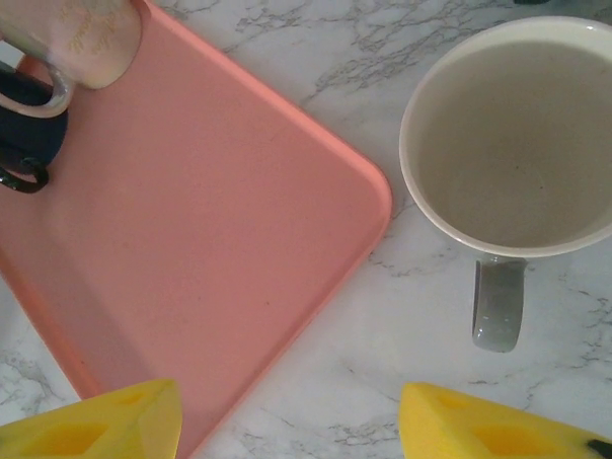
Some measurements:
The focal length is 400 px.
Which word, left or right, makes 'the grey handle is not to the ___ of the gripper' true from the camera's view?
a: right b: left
b
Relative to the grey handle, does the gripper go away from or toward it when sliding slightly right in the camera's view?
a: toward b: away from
a
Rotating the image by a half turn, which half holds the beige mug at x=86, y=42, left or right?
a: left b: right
b
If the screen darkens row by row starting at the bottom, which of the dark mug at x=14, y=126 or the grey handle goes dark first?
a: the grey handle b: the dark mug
a
